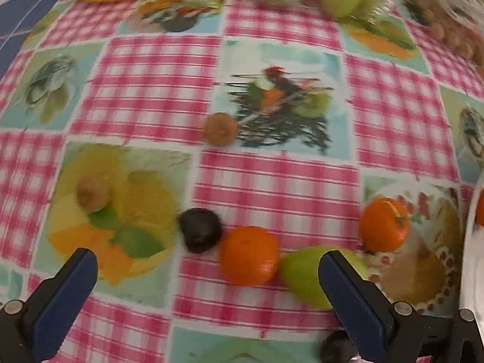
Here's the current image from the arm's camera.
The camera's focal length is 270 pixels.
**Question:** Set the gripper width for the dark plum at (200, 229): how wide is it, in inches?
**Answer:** Roughly 1.0 in.

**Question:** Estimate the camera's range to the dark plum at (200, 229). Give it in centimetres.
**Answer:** Roughly 15.6 cm.

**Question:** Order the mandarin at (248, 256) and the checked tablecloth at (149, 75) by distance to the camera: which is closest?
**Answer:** The mandarin.

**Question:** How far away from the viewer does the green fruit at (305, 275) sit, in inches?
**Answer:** Roughly 5.2 in.

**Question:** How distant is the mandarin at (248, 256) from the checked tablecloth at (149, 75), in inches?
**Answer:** Roughly 7.1 in.

